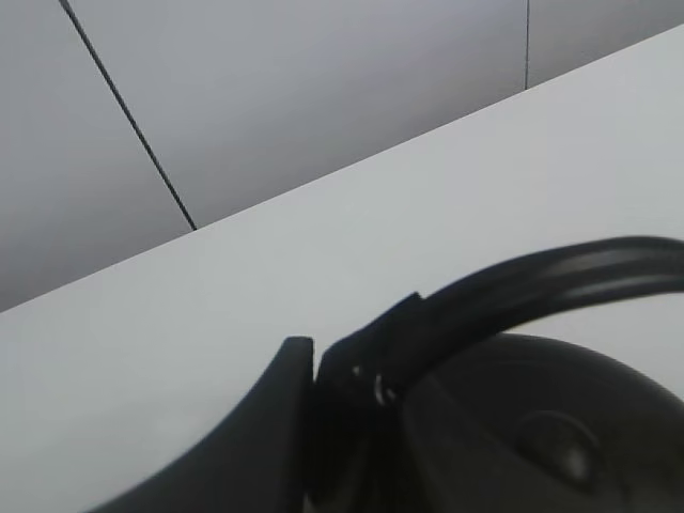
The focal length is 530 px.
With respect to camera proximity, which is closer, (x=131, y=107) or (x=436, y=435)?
(x=436, y=435)

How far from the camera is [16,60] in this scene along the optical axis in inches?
15.33

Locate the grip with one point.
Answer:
(325,369)

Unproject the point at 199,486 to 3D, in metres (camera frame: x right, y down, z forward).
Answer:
(-0.017, 0.030, 0.063)

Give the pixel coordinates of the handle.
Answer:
(533, 279)

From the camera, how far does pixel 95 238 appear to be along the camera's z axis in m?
0.495

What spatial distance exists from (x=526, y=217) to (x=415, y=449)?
30.3 centimetres

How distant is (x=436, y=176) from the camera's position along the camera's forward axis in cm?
41.1

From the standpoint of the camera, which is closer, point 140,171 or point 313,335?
point 313,335

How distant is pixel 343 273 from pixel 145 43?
0.239 metres

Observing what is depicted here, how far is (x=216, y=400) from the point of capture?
0.318m

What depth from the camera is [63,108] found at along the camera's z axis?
421 mm

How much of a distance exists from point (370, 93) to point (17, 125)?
0.300m

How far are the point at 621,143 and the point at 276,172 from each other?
30.2 cm

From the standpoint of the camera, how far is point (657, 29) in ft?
1.849

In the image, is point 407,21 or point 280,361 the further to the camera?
point 407,21

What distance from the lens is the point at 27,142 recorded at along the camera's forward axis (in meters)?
0.425

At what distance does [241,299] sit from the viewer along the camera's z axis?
1.225 ft

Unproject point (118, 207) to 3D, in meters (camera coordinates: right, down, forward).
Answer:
(-0.203, -0.023, 0.485)
